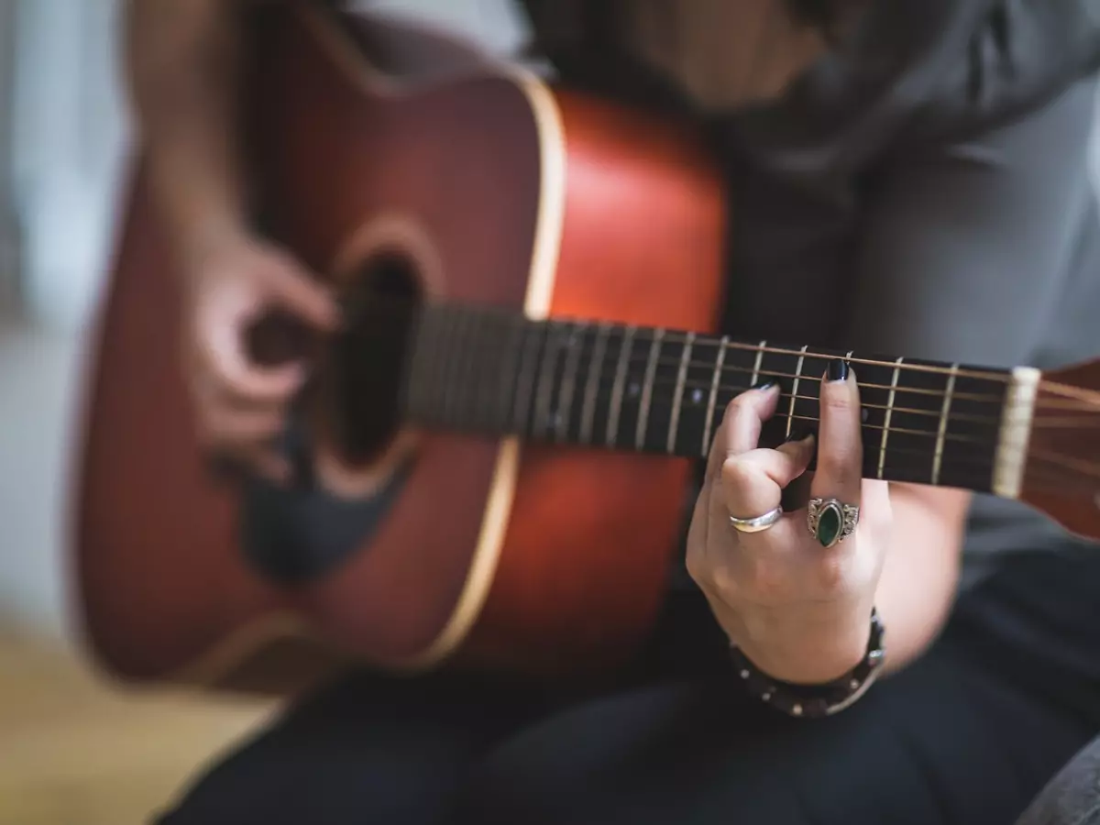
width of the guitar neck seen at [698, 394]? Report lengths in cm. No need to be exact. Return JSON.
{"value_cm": 5}
